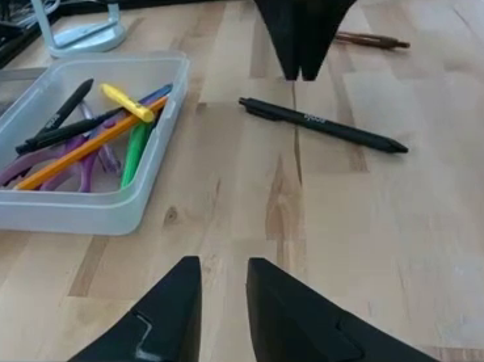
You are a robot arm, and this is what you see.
<question>Quick one: gripper-relative move to the black pen at (266,110), all three components (cm)? Round it. Digits only. Count left and down and forward as positive.</question>
<answer>[-6, 0, 26]</answer>
<question>Please estimate how far the orange stick lies ahead of the gripper tips along its pointing axis. In cm, please. Round it. Digits only.</question>
<answer>19</answer>
<question>Need the left-right offset of the orange stick wrt the fingertips. In cm, please. Round it. Digits only. Positive means left.</question>
<answer>9</answer>
